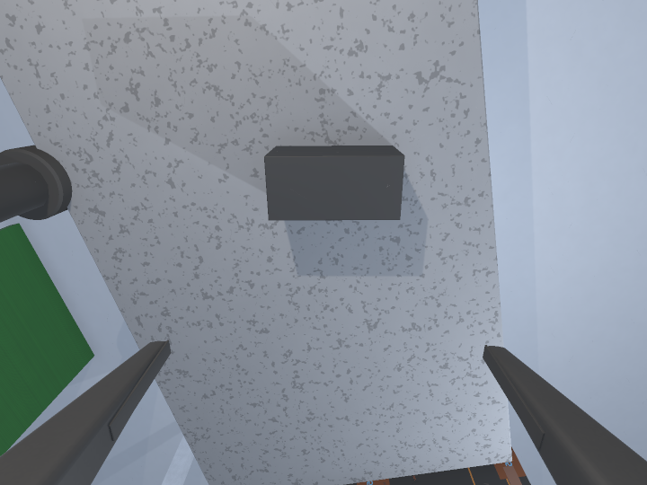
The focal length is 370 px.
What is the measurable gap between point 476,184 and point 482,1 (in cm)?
95.5

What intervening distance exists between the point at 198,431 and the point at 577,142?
1400mm

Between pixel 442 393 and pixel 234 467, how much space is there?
0.392m

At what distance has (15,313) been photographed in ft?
4.301

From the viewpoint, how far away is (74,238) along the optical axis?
1421 mm

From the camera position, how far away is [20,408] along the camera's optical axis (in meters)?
1.257

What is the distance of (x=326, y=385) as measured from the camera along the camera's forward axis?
583 millimetres

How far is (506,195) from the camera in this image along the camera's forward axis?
131.5cm

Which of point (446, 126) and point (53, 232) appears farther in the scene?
point (53, 232)

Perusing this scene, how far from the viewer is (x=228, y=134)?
444 mm

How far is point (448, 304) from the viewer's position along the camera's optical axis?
1.714ft

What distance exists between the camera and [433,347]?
550mm

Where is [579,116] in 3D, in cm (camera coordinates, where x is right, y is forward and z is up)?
(84.2, 121.1, 41.6)

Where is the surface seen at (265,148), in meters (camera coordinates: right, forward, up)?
(-0.071, 0.449, 0.115)

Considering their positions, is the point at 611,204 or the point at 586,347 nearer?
the point at 611,204

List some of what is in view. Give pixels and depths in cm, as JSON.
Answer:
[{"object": "box", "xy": [334, 182], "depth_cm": 37.8}]

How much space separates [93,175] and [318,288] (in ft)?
1.072

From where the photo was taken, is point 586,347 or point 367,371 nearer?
point 367,371
